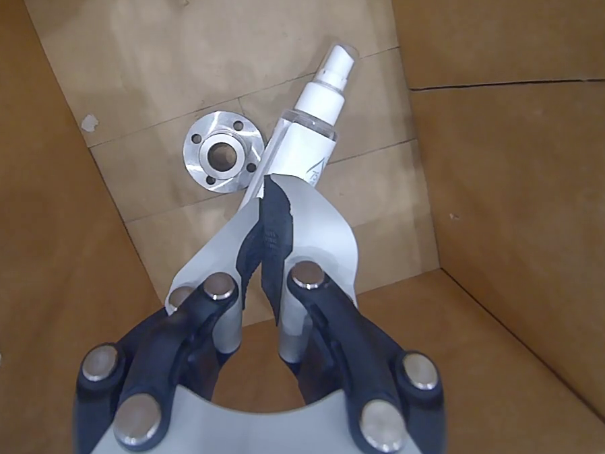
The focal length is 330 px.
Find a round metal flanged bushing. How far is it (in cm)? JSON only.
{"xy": [224, 147], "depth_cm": 21.2}
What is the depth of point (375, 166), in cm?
23.2
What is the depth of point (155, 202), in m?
0.238
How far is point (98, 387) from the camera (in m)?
0.067
